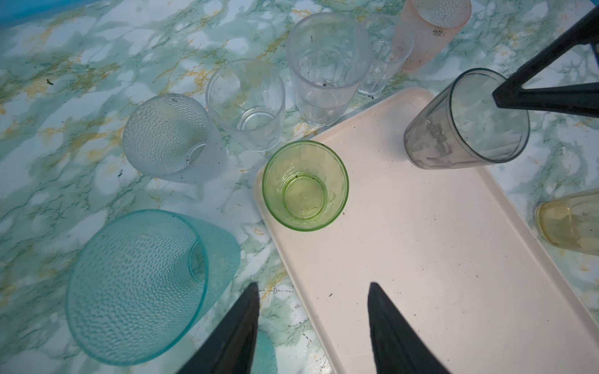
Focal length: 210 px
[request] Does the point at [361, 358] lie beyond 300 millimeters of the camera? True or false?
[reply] False.
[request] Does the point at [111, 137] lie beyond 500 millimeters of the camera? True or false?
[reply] False.
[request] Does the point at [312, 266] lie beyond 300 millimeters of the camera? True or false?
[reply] False.
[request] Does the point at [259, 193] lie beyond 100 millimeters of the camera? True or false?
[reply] True.
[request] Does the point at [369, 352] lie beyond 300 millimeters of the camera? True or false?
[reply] False.
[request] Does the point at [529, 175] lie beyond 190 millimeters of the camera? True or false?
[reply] True.
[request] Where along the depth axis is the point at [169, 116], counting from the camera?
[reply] 212 millimeters.
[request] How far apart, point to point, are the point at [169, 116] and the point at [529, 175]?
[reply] 446 millimeters.
